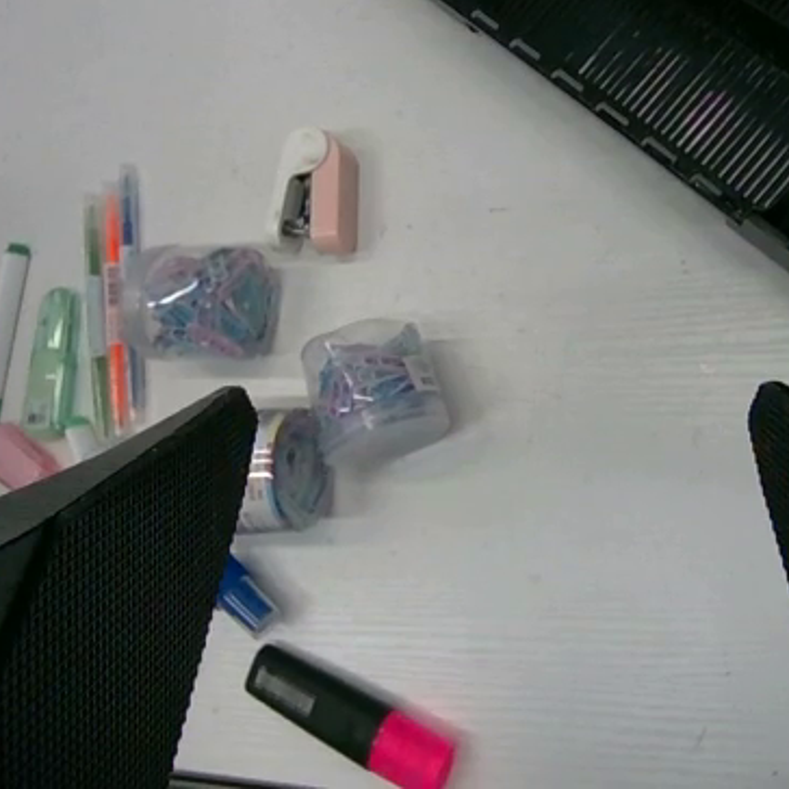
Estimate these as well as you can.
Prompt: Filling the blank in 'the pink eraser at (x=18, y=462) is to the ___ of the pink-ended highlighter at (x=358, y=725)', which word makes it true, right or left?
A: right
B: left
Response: B

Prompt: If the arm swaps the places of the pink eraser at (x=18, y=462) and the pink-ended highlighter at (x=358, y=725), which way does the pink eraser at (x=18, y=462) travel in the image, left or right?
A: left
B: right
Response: B

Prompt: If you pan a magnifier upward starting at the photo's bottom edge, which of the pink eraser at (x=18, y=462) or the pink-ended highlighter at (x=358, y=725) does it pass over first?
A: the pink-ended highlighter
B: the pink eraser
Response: A

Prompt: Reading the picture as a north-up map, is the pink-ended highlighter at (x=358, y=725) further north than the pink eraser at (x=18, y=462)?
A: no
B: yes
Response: A

